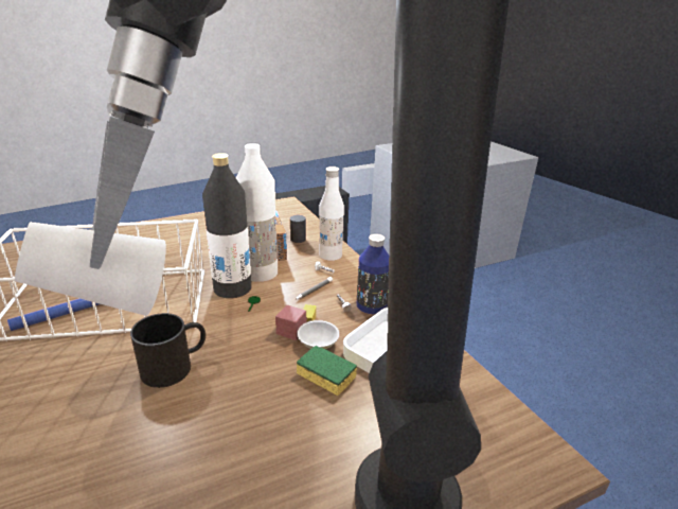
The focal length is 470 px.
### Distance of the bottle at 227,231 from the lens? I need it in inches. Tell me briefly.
37.5 in, roughly.

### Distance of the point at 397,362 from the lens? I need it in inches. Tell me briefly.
18.8 in, roughly.

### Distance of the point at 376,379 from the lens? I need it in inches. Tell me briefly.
21.7 in, roughly.

